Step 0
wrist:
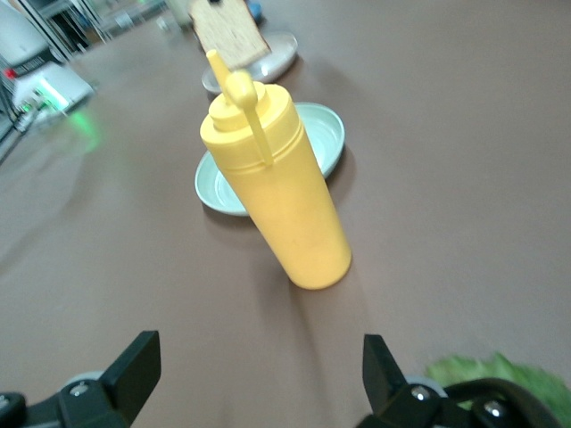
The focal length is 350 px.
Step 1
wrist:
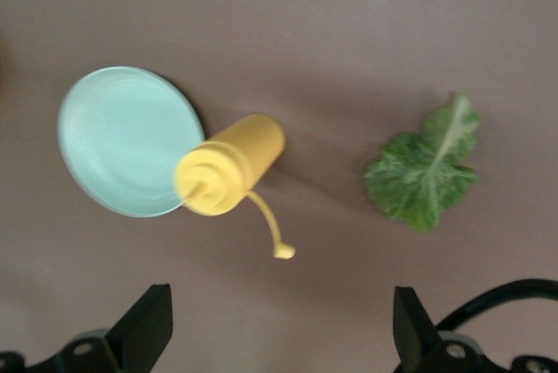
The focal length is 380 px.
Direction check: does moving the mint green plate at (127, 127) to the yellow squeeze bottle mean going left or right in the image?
Right
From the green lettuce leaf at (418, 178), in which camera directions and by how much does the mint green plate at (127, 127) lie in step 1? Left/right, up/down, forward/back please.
14.6 inches left; 2.5 inches up; 2.0 inches forward
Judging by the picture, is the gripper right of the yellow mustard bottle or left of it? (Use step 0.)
Left
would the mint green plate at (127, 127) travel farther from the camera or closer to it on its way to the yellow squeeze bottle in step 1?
Closer
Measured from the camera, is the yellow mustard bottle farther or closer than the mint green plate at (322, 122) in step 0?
Closer
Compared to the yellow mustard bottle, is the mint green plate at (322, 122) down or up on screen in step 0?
Up
